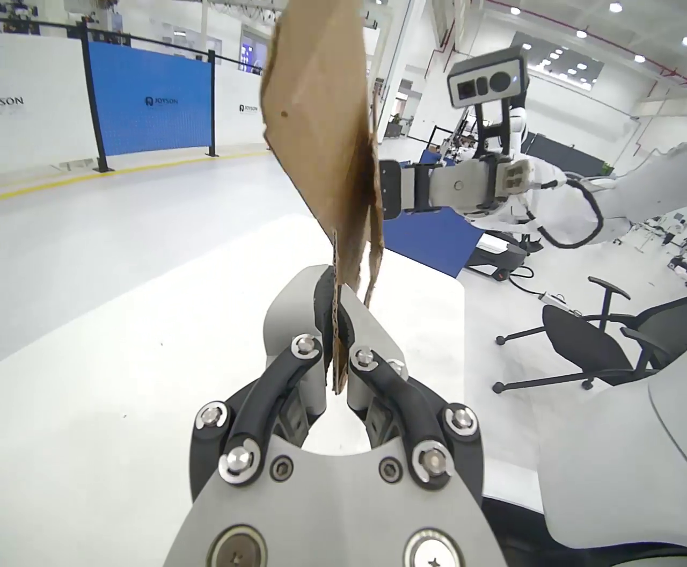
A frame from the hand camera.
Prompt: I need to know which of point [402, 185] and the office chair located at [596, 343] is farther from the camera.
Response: The office chair located at [596, 343].

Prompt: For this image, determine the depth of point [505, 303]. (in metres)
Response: Around 2.163 metres.

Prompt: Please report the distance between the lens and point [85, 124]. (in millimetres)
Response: Around 2035 millimetres.

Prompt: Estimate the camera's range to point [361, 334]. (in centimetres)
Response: Around 10.1 centimetres.

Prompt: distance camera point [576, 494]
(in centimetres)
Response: Around 27.5 centimetres.

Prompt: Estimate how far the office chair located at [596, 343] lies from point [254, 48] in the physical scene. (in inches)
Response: Around 262.2 inches.

